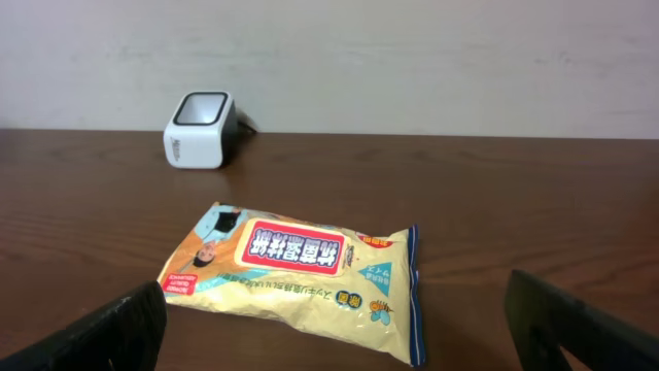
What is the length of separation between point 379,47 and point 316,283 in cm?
40.3

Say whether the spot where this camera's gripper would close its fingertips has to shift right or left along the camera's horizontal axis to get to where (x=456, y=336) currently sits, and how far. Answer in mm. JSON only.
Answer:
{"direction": "right", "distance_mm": 101}

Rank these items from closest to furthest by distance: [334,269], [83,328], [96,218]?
[83,328]
[334,269]
[96,218]

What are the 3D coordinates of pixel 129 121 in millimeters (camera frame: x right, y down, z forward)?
(-373, -119, 627)

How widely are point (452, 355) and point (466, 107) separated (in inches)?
16.69

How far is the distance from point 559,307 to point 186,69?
2.007 feet

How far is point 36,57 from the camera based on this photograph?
578mm

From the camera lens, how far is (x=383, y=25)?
50.2 cm

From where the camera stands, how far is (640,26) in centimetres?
47.3

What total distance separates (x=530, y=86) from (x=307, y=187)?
0.394 m

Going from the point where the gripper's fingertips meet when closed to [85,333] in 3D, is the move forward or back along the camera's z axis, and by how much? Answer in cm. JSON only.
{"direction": "back", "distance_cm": 2.9}

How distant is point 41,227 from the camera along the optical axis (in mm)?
392

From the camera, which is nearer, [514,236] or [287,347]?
[287,347]

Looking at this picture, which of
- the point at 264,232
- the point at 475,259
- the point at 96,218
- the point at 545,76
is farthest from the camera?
the point at 545,76

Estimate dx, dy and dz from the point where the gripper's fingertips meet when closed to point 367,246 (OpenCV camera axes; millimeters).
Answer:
(34, 17, 185)

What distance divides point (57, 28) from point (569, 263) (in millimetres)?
794

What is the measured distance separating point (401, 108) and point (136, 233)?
1.418 ft

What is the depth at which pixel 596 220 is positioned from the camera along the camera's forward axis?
0.373 metres

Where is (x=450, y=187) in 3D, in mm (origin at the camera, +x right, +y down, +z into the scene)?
(163, 4, 440)

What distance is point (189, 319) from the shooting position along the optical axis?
0.917 ft

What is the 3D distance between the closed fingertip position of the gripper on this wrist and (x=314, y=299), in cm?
15.6

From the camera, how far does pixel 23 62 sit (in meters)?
0.585

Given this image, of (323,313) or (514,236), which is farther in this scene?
(514,236)

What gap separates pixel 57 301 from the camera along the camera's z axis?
0.299m

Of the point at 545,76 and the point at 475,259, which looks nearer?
the point at 475,259

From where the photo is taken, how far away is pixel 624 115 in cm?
53.9

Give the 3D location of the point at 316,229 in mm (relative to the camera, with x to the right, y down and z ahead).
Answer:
(-9, 40, 297)
